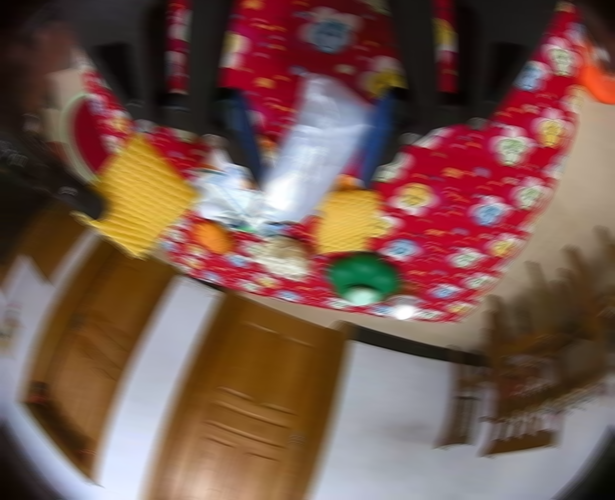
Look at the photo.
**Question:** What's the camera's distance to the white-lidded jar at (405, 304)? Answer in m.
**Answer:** 0.277m, roughly.

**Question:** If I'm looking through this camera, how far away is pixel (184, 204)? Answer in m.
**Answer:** It's roughly 0.155m from the lens.

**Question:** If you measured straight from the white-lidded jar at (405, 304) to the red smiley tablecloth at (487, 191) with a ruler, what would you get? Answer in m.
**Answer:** Somewhere around 0.170m.

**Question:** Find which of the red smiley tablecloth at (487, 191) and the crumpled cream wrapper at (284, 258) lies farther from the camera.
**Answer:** The crumpled cream wrapper is further away.

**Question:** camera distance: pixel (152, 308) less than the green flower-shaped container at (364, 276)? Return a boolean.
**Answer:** false

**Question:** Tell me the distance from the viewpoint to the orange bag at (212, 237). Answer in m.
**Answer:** The depth is 0.300m.

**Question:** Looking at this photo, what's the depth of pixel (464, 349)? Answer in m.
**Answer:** 1.661m.

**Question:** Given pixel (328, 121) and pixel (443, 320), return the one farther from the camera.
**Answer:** Pixel (443, 320) is the farther one.

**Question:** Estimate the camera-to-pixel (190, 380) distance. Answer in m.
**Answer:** The depth is 1.149m.

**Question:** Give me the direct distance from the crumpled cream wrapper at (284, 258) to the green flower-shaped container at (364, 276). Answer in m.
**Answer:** Looks like 0.098m.

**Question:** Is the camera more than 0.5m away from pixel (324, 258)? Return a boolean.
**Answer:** false

